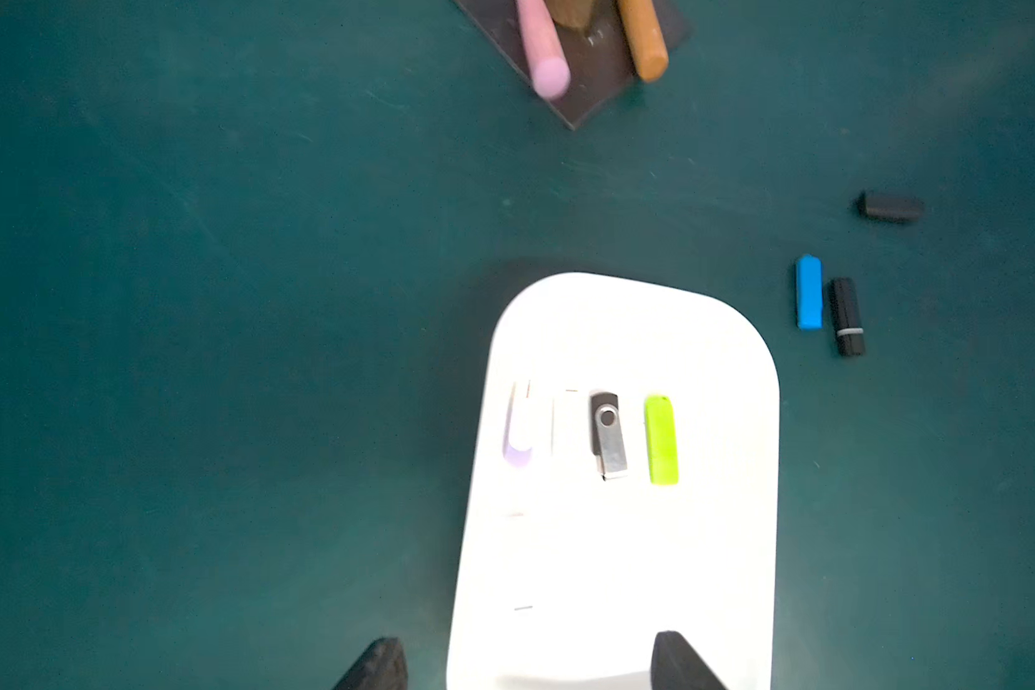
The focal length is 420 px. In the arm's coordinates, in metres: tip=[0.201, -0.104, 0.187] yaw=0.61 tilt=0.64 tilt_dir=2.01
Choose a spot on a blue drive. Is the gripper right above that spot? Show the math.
Blue drive: at (807, 266)
Where the gripper would land: (499, 520)
Gap right in the picture ≈ 0.230 m
Gap up in the picture ≈ 0.168 m
Picture right, in the arm's axes = (cos(yaw), sin(yaw)) = (cos(0.61), sin(0.61)) = (0.820, 0.573)
Picture up, in the arm's axes = (-sin(yaw), cos(yaw)) = (-0.573, 0.820)
Move = gap right × picture right + gap up × picture up = 0.230 × (0.820, 0.573) + 0.168 × (-0.573, 0.820) = (0.092, 0.270) m
New position = tip + move = (0.201, -0.104) + (0.092, 0.270) = (0.293, 0.166) m
Distance to move = √(0.092² + 0.270²) = 0.285 m
Lined up (within 0.02 m)? 0.285 ≥ 0.02, so no
